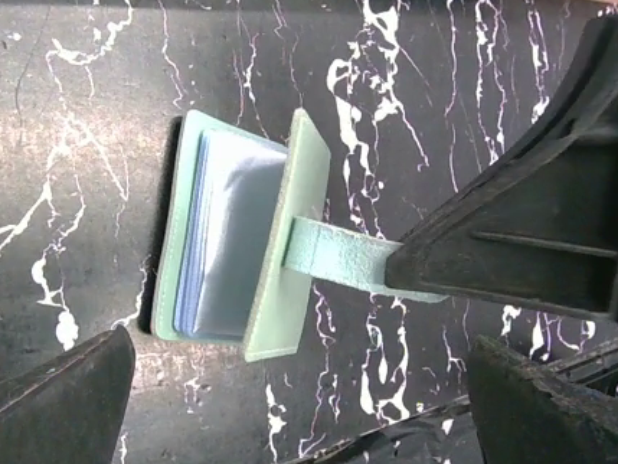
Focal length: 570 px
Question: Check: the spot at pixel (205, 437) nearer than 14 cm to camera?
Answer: no

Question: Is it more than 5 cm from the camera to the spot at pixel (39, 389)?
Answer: yes

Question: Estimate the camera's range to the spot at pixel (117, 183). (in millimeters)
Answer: Depth: 245 mm.

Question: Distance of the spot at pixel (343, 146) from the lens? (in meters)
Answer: Approximately 0.321 m.

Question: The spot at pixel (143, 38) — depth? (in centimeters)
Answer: Close to 25.5 cm.

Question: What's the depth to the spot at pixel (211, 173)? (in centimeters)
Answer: About 27.1 cm.

